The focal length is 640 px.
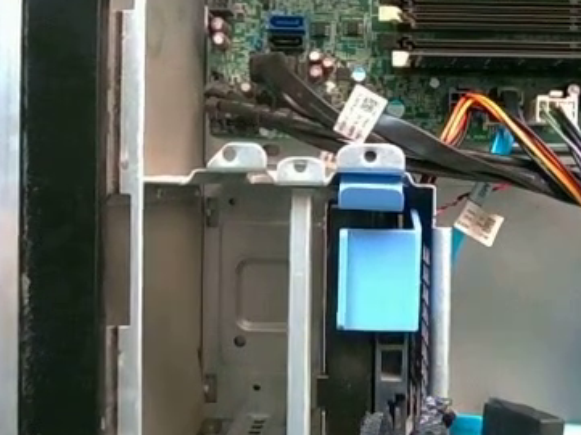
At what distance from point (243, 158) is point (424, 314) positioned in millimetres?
63

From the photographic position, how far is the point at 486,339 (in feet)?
1.042

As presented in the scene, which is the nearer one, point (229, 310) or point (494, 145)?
point (494, 145)

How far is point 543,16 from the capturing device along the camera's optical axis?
28.0cm

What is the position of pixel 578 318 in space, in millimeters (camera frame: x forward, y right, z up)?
(312, 147, -52)

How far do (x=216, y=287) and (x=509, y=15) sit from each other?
19.3 cm

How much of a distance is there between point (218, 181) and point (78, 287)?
4.6cm

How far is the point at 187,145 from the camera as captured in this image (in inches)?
10.96

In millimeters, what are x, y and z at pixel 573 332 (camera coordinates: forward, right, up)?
(312, 144, -59)

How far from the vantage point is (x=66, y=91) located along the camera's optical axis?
5.95 inches

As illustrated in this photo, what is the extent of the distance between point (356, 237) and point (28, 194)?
0.256 ft

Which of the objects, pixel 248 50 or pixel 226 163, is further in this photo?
pixel 248 50

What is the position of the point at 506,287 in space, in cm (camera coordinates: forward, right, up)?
(31.5, 11.0, -3.6)

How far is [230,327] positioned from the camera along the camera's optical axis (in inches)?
12.81

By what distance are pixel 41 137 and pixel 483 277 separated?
23.1 cm

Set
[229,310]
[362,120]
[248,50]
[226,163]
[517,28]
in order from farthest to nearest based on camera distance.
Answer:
[229,310] → [248,50] → [517,28] → [362,120] → [226,163]

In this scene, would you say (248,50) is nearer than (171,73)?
No

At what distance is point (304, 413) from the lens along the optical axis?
169 millimetres

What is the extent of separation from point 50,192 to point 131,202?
0.058 feet

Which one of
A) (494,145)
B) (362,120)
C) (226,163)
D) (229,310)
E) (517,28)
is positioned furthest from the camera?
(229,310)

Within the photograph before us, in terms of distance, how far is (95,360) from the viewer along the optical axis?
0.507ft

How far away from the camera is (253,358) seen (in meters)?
0.325

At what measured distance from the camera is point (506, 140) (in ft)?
0.839
